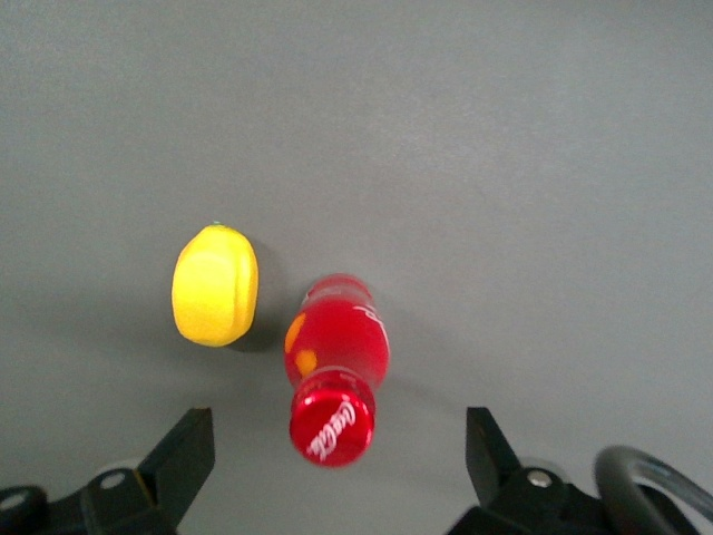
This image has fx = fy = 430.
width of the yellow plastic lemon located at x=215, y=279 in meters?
roughly 0.050m
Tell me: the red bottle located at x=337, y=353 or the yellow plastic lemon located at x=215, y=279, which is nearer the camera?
the red bottle
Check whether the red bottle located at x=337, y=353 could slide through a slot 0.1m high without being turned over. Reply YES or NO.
NO
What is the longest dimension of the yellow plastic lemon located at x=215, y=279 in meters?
roughly 0.076m
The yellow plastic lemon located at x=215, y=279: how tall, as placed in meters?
roughly 0.049m
